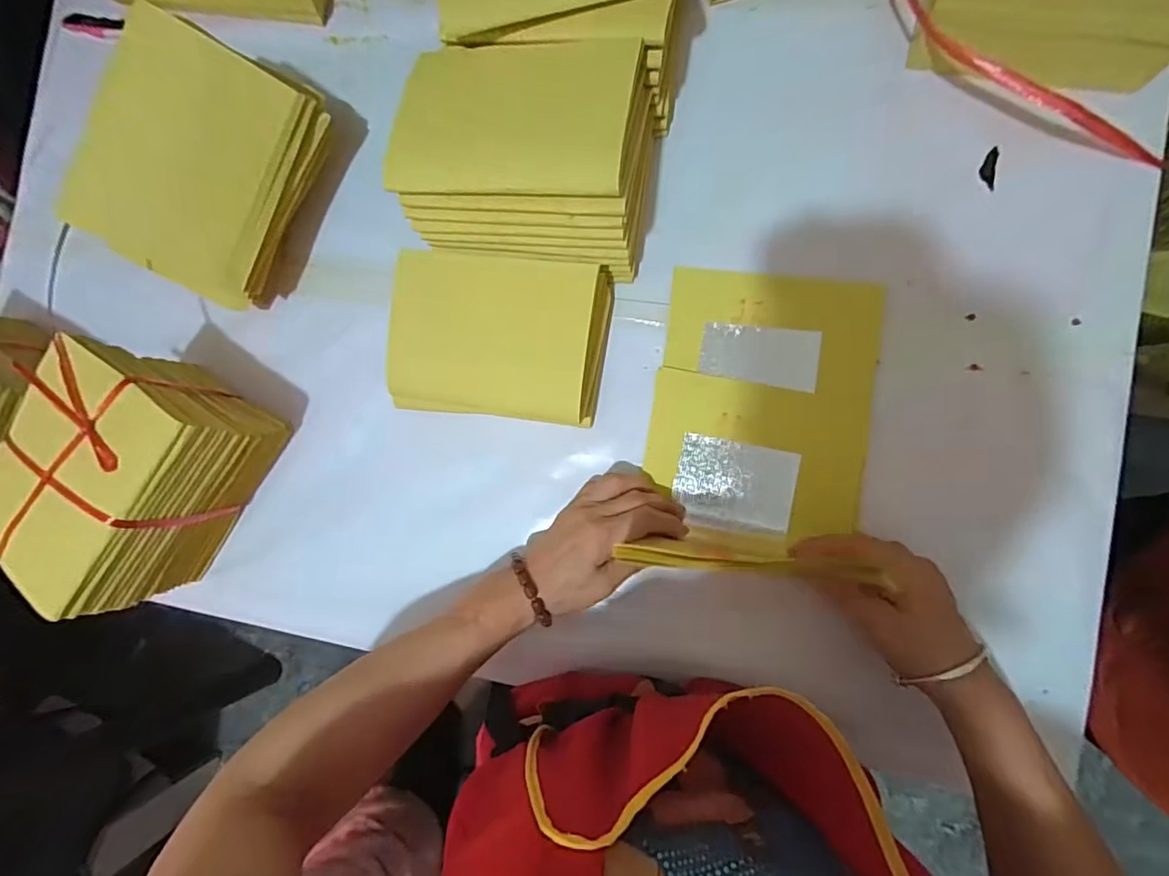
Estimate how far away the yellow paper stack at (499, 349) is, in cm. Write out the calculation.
Endpoints: (388, 326), (605, 348)
Actual span: about 17.0 cm
Span in pixels = sqrt((605 - 388)^2 + (348 - 326)^2) = 218 px
Focal length: about 550 px
Distance = focal length * actual span / span in pixels = 550 * 17.0 / 218 = 42.9 cm
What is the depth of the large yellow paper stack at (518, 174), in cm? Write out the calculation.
Endpoints: (383, 159), (652, 159)
Actual span: about 19.9 cm
Span in pixels = 652 - 383 = 269 px
Distance = focal length * actual span / span in pixels = 550 * 19.9 / 269 = 40.7 cm
